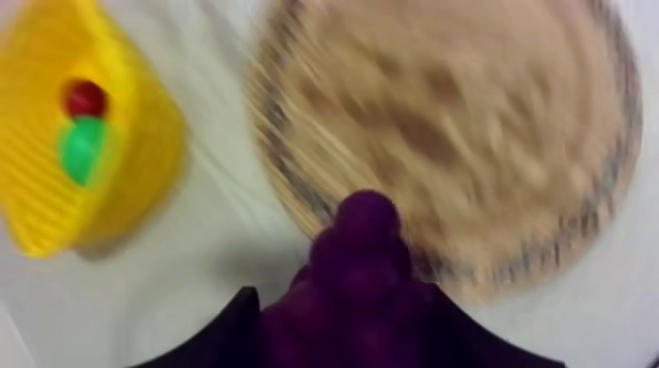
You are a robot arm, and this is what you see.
pixel of the small red fruit:
(x=85, y=97)
green fruit (x, y):
(x=80, y=148)
the point at (x=205, y=257) depth estimate:
340 mm.
